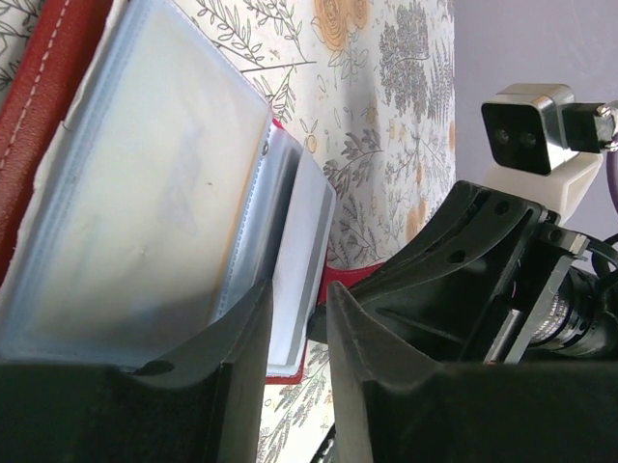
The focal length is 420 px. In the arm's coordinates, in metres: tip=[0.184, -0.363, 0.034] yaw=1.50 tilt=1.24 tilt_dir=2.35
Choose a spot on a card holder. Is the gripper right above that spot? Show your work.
Card holder: pixel (143, 255)
Where the gripper would land: (247, 282)
Gap right in the picture ≈ -0.050 m
Gap up in the picture ≈ 0.016 m
Picture right, in the arm's axes = (cos(yaw), sin(yaw)) = (cos(1.50), sin(1.50)) = (0.071, 0.997)
Picture up, in the arm's axes = (-sin(yaw), cos(yaw)) = (-0.997, 0.071)
Move = gap right × picture right + gap up × picture up = -0.050 × (0.071, 0.997) + 0.016 × (-0.997, 0.071) = (-0.020, -0.049) m
Target = tip + move = (0.184, -0.363) + (-0.020, -0.049) = (0.164, -0.412) m
Length of the move = √((-0.020)² + (-0.049)²) = 0.053 m
Lined up (within 0.02 m)? 0.053 ≥ 0.02, so no
